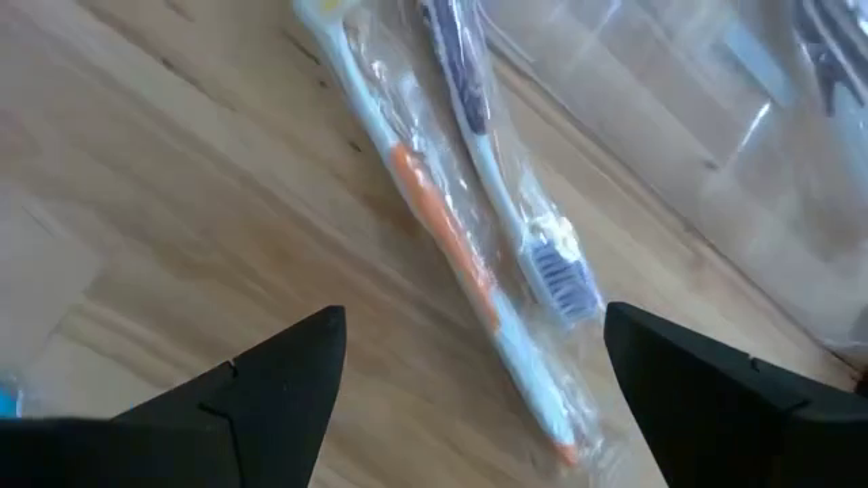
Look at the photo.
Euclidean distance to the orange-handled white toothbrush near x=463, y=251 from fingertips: 2.9 cm
